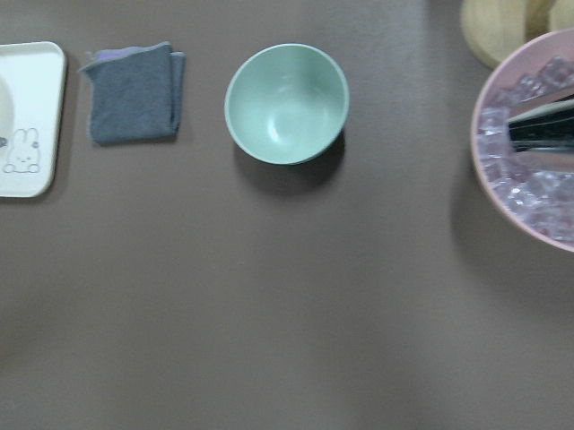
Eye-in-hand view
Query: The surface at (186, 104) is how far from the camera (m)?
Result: The depth is 0.53 meters.
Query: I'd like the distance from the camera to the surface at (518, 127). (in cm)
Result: 36 centimeters, roughly.
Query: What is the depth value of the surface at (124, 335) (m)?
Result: The depth is 0.50 meters.
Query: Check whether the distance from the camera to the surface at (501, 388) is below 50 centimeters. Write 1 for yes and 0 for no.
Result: 1
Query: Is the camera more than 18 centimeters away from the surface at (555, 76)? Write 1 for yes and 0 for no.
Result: 1
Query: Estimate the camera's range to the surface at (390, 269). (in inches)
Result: It's about 18 inches away.
